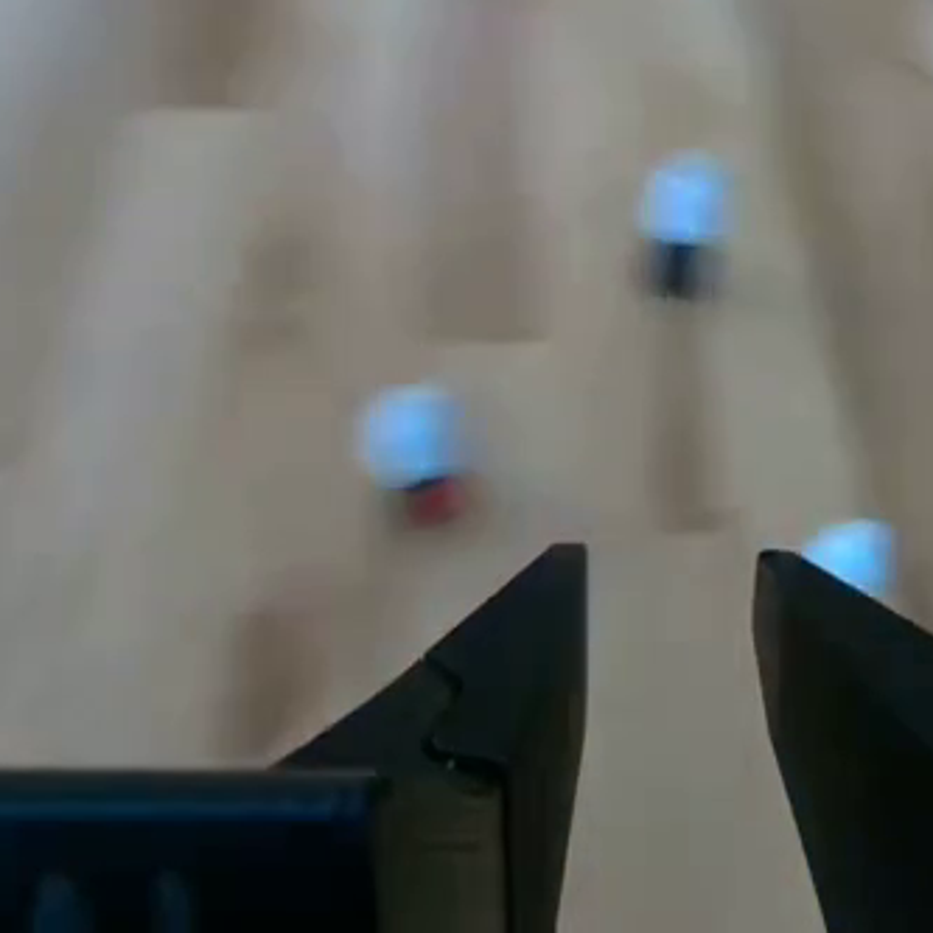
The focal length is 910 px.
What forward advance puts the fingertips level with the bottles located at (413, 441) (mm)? Approximately 119 millimetres
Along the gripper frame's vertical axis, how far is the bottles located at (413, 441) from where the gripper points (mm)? Down: 24 millimetres
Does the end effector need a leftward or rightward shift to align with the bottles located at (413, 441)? Left
